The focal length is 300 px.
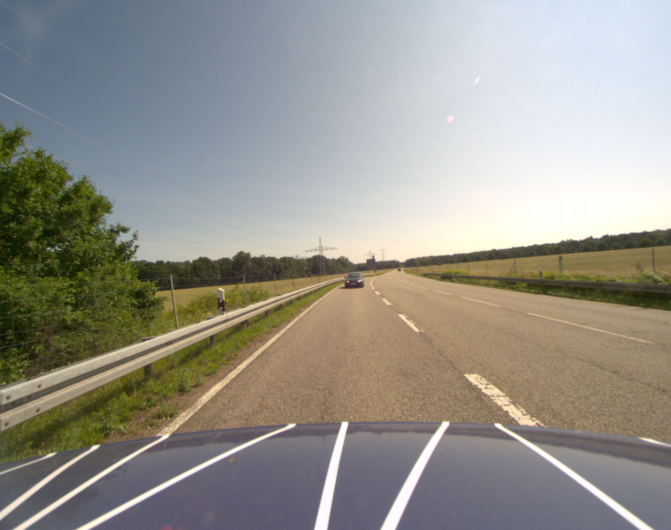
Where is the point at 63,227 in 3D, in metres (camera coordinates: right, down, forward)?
(-6.32, -0.87, 7.24)

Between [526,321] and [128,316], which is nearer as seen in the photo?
[128,316]

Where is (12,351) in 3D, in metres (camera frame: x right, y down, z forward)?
(-5.87, 1.58, 5.63)

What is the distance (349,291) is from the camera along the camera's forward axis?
77.6 ft

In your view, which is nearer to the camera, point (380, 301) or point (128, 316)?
point (128, 316)

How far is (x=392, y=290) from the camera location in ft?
77.8

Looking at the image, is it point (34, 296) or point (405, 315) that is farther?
point (405, 315)

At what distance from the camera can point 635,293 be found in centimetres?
1065

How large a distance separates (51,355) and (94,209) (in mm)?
4547

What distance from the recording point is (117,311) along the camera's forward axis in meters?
7.16

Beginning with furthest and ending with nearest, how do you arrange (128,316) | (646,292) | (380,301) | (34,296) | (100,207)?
(380,301) > (646,292) > (100,207) > (128,316) > (34,296)

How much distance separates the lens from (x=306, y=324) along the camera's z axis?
9395 millimetres

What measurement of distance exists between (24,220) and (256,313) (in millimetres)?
5660

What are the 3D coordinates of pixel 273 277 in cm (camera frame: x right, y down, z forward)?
(-341, 70, 1681)

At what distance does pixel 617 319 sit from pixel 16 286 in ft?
49.7

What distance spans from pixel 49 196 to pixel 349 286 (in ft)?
70.6

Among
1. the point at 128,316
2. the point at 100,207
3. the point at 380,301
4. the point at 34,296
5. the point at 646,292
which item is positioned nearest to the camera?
the point at 34,296

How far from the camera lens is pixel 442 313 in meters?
11.1

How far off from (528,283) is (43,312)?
68.6 feet

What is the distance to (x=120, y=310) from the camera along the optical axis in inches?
299

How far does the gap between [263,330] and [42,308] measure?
14.5ft

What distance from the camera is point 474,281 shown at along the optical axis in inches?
1074

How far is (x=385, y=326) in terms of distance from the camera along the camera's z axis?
28.8 ft
